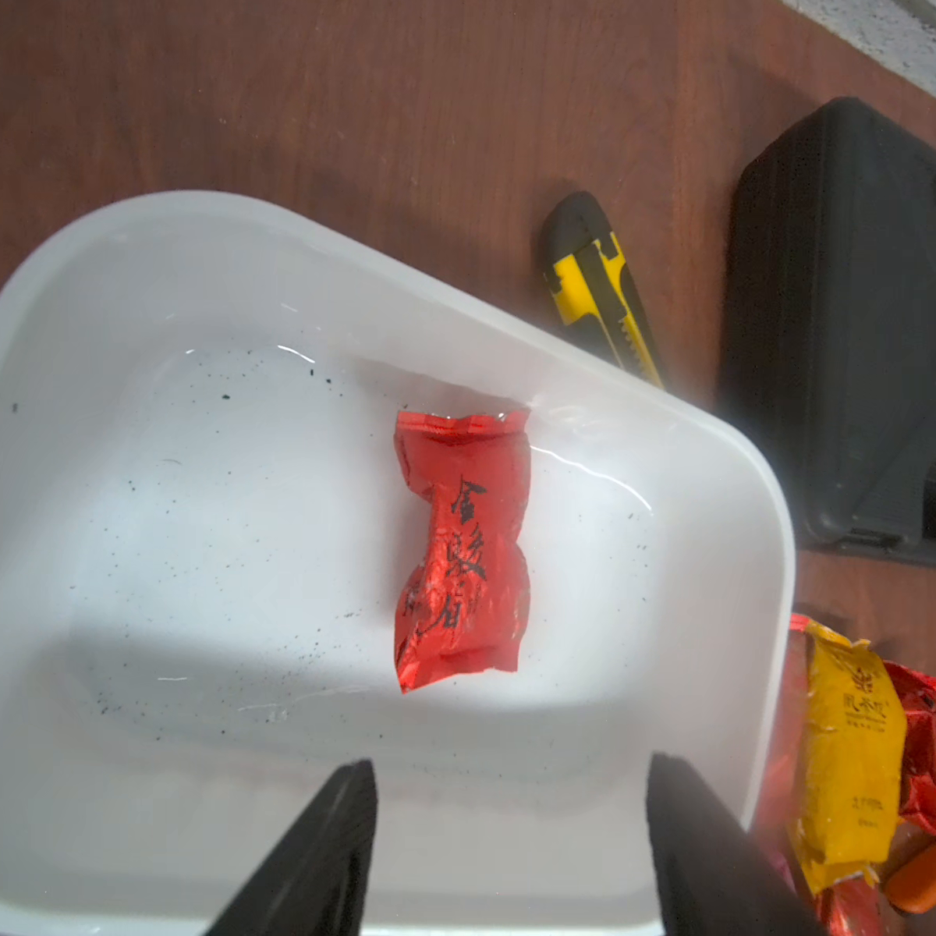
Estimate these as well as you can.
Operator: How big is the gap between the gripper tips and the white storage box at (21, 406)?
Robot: 5.5in
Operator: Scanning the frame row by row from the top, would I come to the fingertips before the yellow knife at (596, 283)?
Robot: no
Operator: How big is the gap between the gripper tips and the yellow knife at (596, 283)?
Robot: 7.6in
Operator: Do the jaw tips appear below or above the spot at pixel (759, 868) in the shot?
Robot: above
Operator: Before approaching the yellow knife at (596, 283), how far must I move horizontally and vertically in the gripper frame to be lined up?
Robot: right by 1.4in, then up by 2.2in
